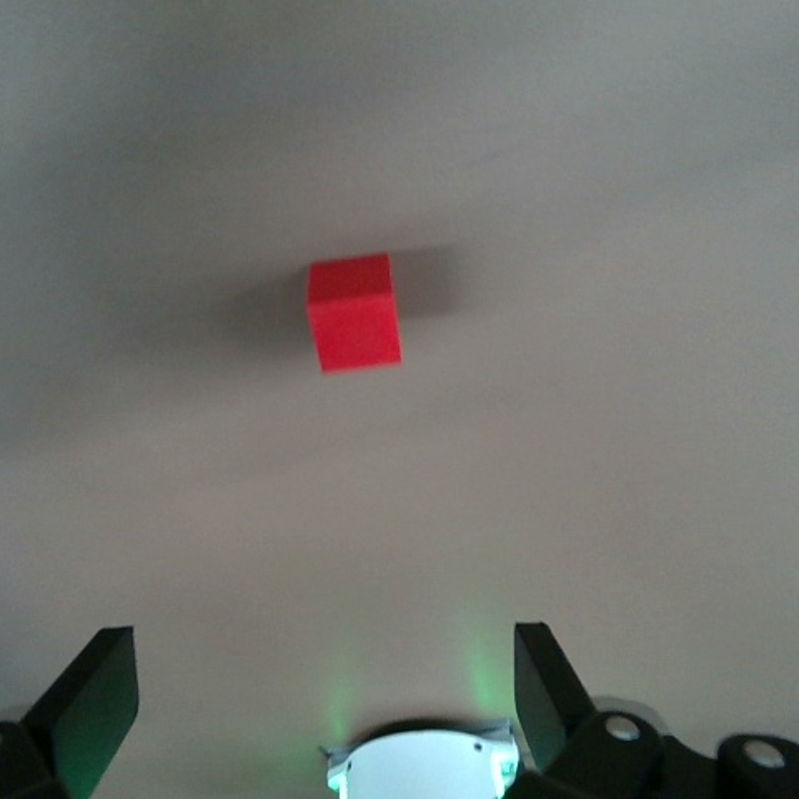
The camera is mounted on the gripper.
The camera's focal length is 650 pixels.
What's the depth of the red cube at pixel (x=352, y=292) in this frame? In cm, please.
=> 26.5 cm
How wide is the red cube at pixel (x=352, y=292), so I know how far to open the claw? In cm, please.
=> 3.5 cm
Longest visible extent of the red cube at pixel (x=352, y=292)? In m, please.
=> 0.049 m
